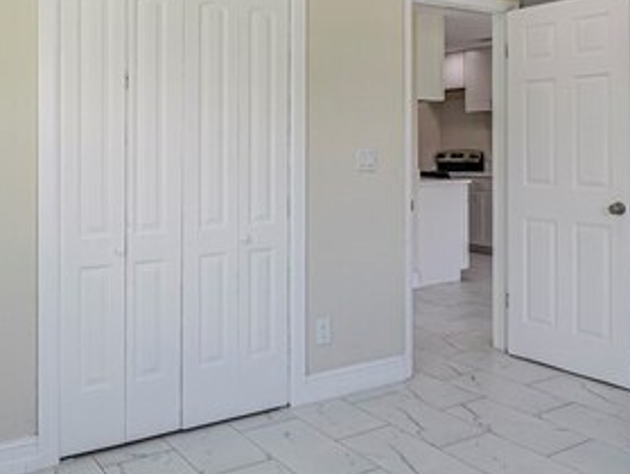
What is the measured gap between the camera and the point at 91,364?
298 cm

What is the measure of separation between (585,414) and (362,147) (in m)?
1.71

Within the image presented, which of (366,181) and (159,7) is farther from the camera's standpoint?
(366,181)

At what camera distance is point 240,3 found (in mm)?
3141

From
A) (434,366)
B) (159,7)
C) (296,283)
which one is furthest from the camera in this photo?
(434,366)

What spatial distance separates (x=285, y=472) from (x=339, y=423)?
53 centimetres

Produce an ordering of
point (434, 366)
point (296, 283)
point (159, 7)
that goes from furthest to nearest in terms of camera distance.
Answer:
point (434, 366)
point (296, 283)
point (159, 7)

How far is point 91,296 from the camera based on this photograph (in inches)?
116

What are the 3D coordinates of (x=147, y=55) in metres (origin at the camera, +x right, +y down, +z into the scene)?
(-0.74, -0.81, 2.92)

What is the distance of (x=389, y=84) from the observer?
368 cm

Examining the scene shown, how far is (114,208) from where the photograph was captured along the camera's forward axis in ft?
9.64

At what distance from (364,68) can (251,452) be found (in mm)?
1964

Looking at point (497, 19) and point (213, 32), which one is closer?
point (213, 32)

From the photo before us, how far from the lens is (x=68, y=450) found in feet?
9.73

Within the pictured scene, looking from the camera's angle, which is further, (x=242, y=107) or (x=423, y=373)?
(x=423, y=373)

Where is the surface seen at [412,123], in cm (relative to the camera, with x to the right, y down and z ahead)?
(55, -66, 382)

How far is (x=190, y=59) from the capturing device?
3031 mm

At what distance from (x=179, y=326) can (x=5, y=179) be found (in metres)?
1.00

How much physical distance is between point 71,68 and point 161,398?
59.0 inches

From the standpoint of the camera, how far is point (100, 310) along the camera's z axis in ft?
9.74

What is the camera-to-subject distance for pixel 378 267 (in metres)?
3.77

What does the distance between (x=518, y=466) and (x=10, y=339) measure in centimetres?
210

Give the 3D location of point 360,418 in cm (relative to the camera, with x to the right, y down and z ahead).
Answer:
(22, 85, 340)
